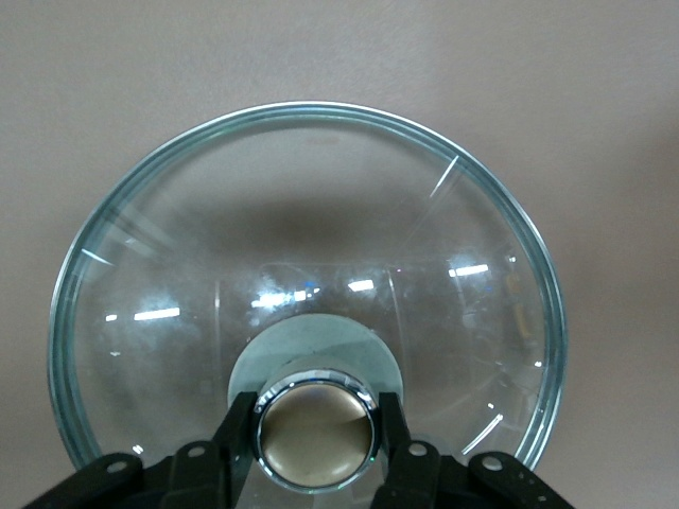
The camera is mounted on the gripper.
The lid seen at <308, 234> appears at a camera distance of 0.196 metres.
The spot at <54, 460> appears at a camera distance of 0.227 metres.
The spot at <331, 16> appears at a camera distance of 0.188 metres.
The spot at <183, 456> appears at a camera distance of 0.113 metres.
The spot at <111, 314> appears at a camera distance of 0.190 metres.
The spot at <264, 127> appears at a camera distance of 0.187 metres.
